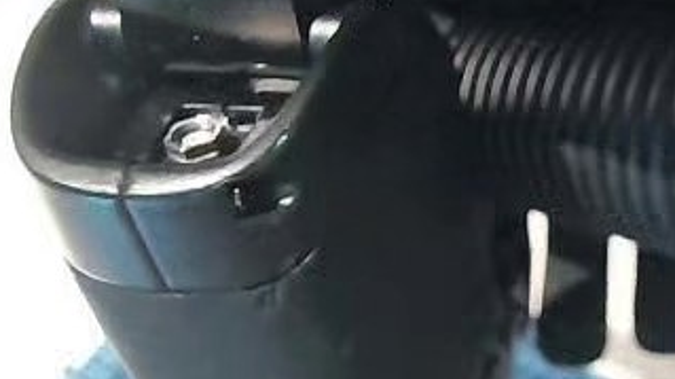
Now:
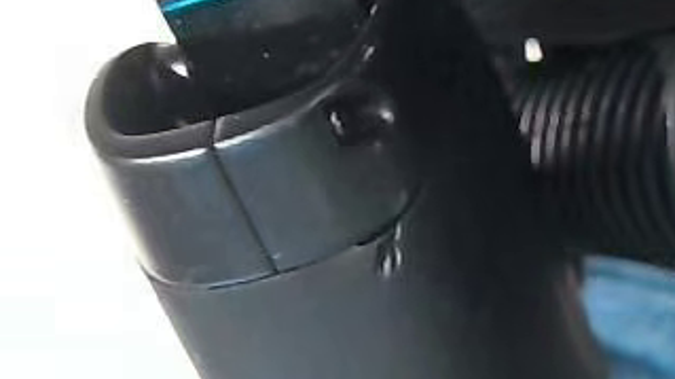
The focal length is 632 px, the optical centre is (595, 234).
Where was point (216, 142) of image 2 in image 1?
moved
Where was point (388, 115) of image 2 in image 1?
moved
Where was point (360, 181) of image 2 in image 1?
moved
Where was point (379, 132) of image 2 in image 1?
moved
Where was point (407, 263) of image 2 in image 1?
moved
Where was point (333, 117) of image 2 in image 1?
moved
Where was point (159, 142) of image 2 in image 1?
moved
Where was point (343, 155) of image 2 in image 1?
moved
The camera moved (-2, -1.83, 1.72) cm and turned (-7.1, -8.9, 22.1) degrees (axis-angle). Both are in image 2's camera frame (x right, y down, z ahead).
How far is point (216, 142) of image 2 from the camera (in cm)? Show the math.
Same point in image 1: it moved, so can't triangulate
Depth: about 5.7 cm
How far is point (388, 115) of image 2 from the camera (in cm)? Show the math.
Same point in image 1: it moved, so can't triangulate
Depth: about 6.2 cm
